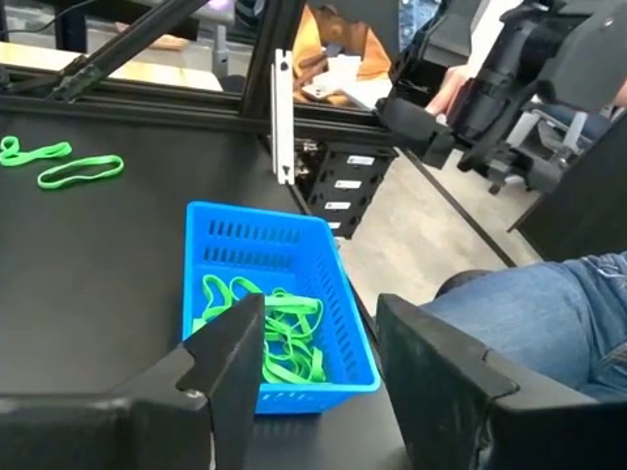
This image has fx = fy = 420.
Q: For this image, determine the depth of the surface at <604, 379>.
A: 61.9 centimeters
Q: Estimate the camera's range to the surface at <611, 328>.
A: 62.8 centimeters
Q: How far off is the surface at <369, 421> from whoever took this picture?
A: 29.2 centimeters
